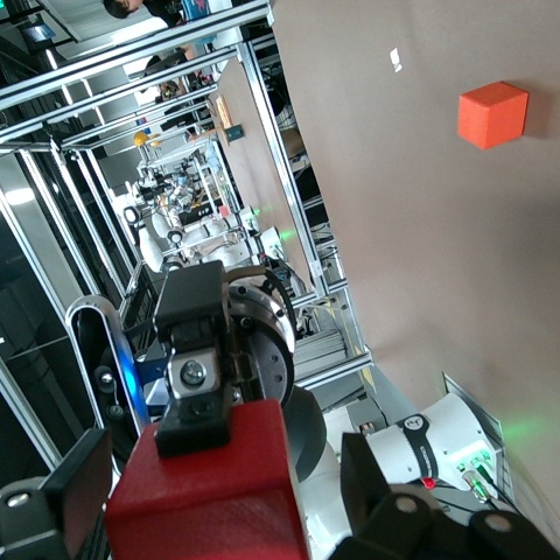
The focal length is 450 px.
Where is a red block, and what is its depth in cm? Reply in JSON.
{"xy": [492, 110], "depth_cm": 47.5}
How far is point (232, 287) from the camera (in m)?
0.287
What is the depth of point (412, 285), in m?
1.000
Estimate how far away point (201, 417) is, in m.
0.150
